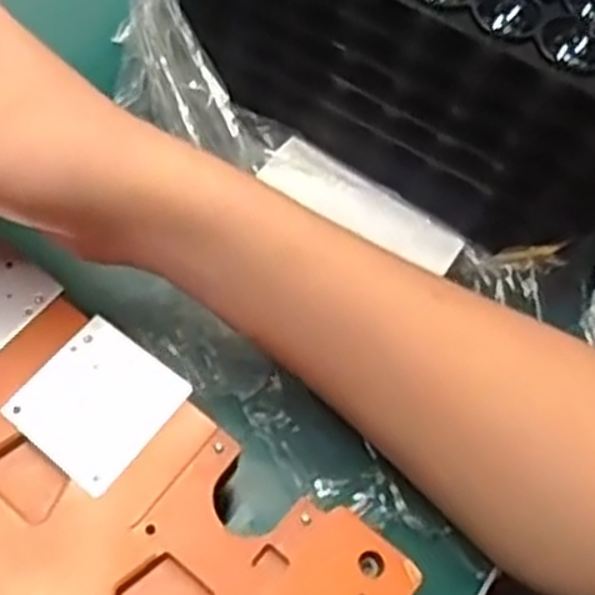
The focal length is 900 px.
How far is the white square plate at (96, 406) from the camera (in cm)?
30.5
